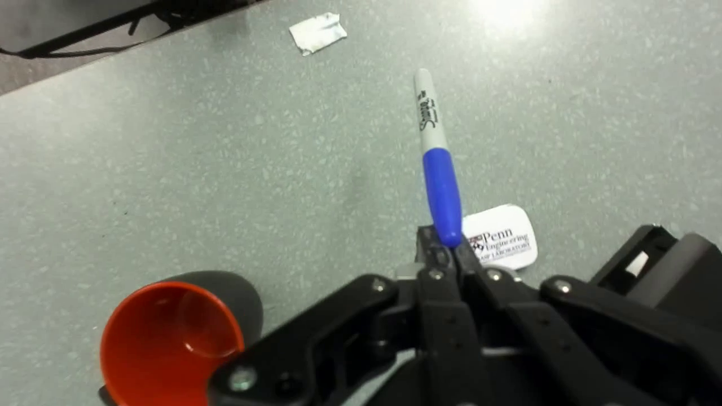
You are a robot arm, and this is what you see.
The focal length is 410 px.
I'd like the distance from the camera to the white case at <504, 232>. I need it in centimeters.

31.8

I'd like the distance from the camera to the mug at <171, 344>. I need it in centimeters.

31.1

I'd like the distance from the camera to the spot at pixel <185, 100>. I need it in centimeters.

33.5

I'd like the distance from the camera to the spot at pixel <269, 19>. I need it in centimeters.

33.3

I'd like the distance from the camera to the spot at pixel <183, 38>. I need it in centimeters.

33.4

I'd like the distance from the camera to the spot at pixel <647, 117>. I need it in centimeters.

33.1

